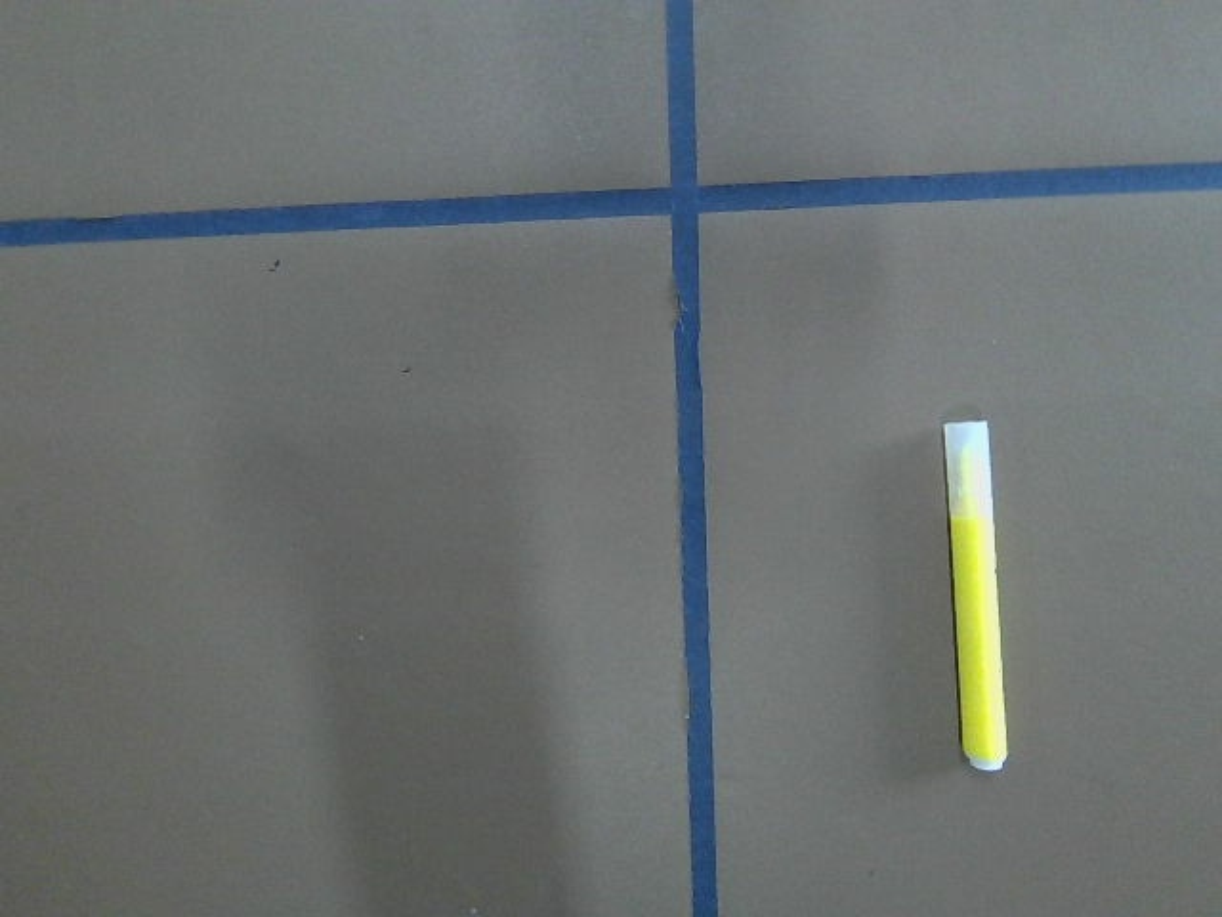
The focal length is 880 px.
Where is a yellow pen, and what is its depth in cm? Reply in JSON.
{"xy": [969, 467], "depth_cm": 33.3}
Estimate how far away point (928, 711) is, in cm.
34.5
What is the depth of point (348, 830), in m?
0.355
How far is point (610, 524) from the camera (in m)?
0.345
